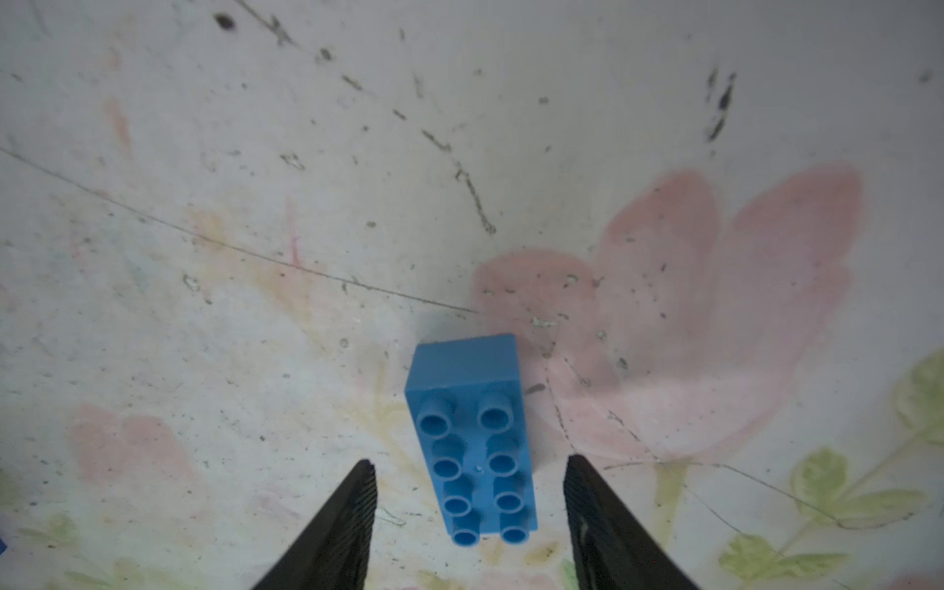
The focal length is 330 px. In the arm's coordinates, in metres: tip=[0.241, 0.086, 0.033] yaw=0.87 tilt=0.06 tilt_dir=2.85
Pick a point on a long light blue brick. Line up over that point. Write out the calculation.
Long light blue brick: pixel (473, 439)
Where the gripper would land: (469, 467)
Offset right in the picture ≈ 0.001 m
Offset up in the picture ≈ 0.011 m
Picture right, in the arm's axes = (cos(yaw), sin(yaw)) = (cos(0.87), sin(0.87)) = (0.645, 0.764)
Picture up, in the arm's axes = (-sin(yaw), cos(yaw)) = (-0.764, 0.645)
Move = offset right × picture right + offset up × picture up = 0.001 × (0.645, 0.764) + 0.011 × (-0.764, 0.645) = (-0.008, 0.008) m
Target = tip + move = (0.241, 0.086) + (-0.008, 0.008) = (0.233, 0.094) m
Length of the move = √((-0.008)² + 0.008²) = 0.011 m
Lined up before moving (within 0.02 m)? 0.011 < 0.02, so yes
